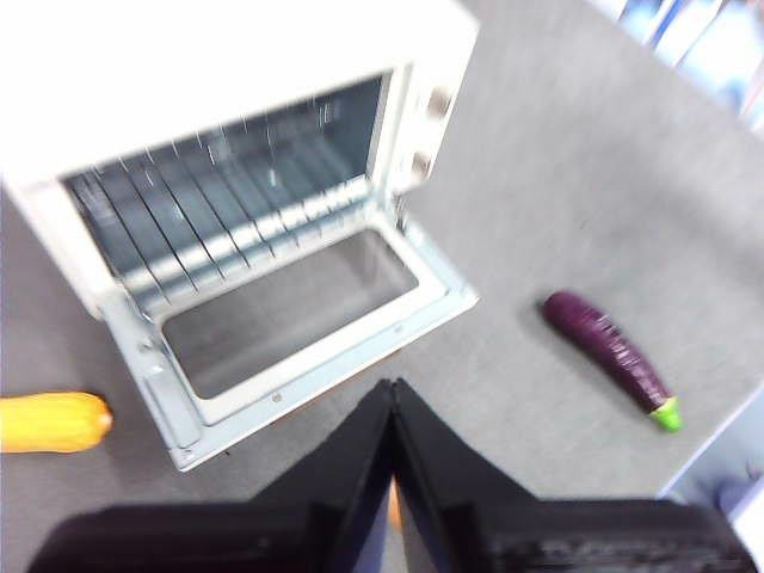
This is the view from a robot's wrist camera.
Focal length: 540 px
jaw alignment to the bumpy yellow-orange vegetable @ (54,420) - Left 24.9 cm, down 16.2 cm.
the dark purple eggplant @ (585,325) lateral offset from jaws - Right 18.8 cm.
the dark purple eggplant ahead of fingertips along the tool axis - 37.7 cm.
fingers to the bumpy yellow-orange vegetable @ (54,420) forward along the gripper's axis - 23.7 cm.
